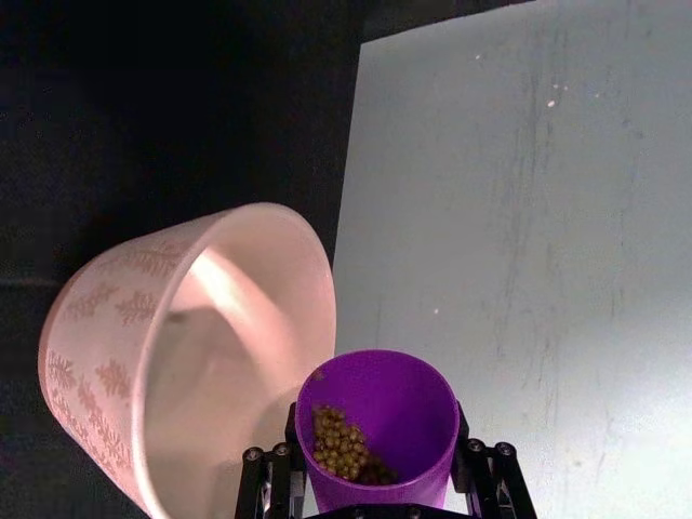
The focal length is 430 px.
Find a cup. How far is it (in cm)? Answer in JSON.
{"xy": [184, 340], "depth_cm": 22.3}
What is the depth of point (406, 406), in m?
0.156
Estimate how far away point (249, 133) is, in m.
0.278
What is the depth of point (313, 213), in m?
0.358
